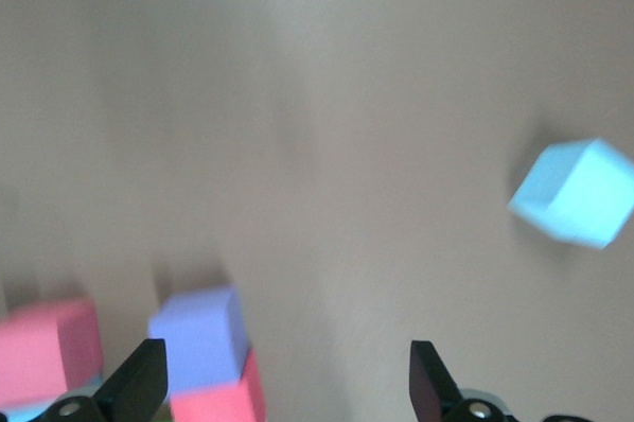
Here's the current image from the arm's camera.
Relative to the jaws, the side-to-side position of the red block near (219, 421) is six centimetres left.
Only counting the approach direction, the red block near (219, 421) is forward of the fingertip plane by thirteen centimetres.
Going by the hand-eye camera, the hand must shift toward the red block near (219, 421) down.
